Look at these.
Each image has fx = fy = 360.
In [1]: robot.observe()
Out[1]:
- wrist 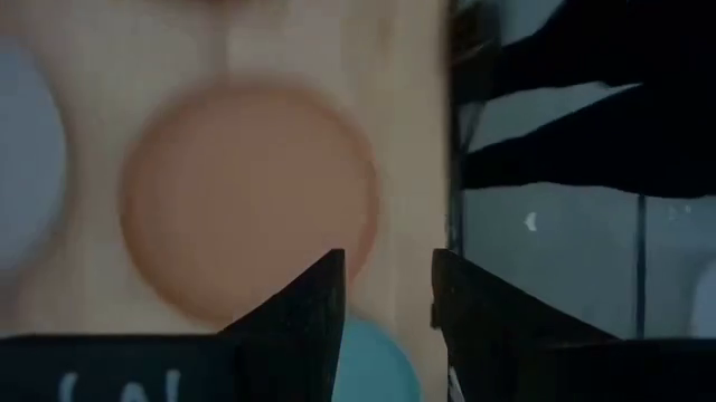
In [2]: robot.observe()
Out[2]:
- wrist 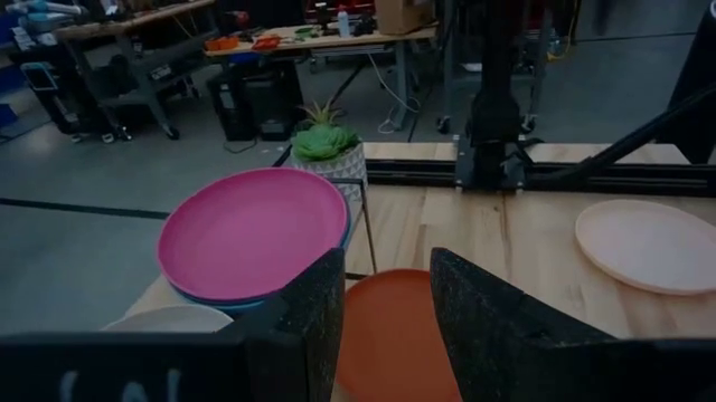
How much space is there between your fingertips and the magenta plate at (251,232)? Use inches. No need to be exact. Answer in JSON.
{"value_in": 12}
